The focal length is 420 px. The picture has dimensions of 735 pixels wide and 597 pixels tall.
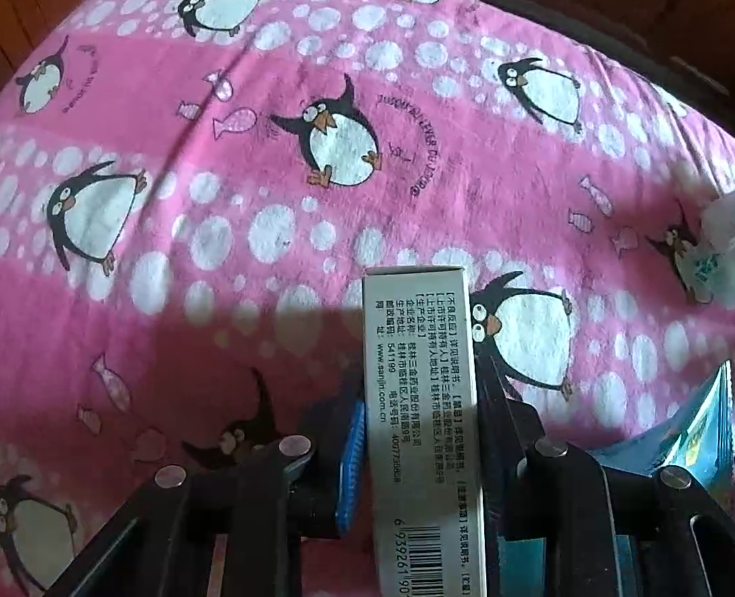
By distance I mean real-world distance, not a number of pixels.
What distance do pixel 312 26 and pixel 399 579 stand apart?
240mm

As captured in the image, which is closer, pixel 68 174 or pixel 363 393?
pixel 363 393

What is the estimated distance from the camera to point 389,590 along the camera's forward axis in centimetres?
9.0

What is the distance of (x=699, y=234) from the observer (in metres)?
0.179

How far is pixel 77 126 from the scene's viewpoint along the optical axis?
15.9 centimetres

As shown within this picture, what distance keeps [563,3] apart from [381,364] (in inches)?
47.73

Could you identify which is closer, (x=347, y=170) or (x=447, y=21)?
(x=347, y=170)

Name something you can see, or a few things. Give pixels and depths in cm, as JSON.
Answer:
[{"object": "pink penguin cloth", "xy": [265, 113], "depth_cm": 17.0}]

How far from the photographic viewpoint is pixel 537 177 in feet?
0.576

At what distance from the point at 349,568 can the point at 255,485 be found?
85 millimetres

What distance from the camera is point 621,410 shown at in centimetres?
15.1

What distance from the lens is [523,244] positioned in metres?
0.166

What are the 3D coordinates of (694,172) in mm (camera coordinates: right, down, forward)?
(200, -77, 191)

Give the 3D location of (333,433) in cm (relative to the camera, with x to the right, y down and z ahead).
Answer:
(-0.8, 3.0, 8.9)

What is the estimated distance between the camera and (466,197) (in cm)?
16.9

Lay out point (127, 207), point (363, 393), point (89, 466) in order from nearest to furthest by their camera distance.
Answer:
point (363, 393) < point (89, 466) < point (127, 207)

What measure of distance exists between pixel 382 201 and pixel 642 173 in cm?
14.7

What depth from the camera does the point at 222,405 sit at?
14.0 centimetres
